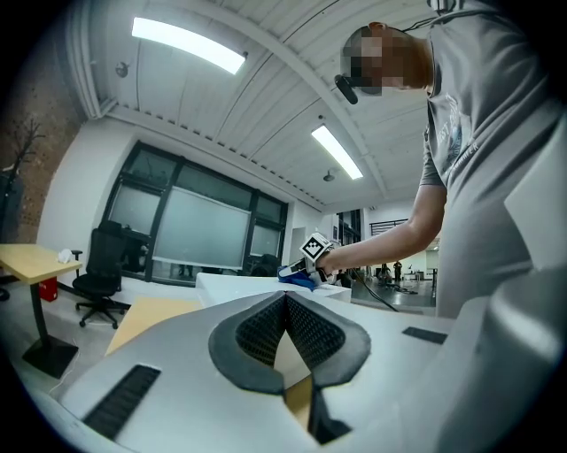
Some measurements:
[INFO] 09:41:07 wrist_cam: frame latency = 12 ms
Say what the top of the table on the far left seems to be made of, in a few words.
light-coloured wood

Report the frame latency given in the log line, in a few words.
12 ms

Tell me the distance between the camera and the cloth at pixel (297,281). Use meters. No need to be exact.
Approx. 0.5 metres.

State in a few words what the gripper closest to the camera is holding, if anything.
nothing

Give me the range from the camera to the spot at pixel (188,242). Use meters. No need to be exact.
Approx. 2.2 metres.

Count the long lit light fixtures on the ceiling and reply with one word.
two

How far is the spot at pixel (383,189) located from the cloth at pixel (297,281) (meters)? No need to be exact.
Approx. 3.4 metres.

